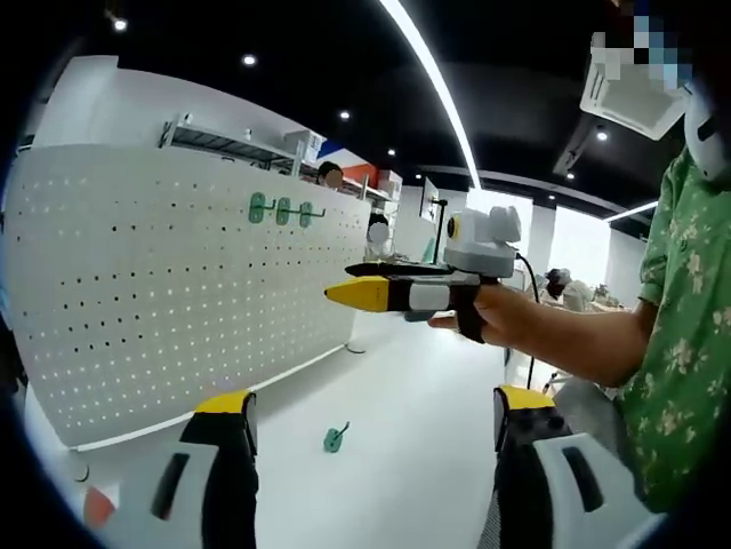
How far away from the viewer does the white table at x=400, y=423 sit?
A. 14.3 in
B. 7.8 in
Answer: A
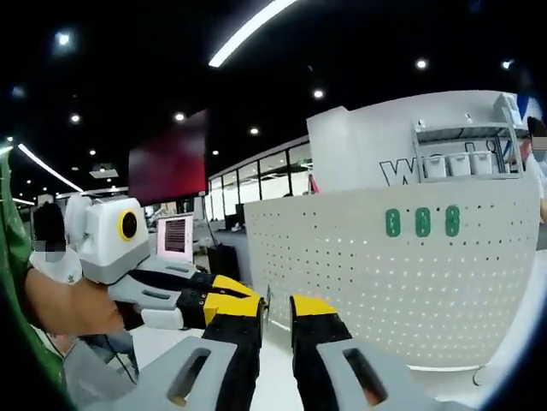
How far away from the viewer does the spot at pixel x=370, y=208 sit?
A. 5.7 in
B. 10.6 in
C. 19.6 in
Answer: B
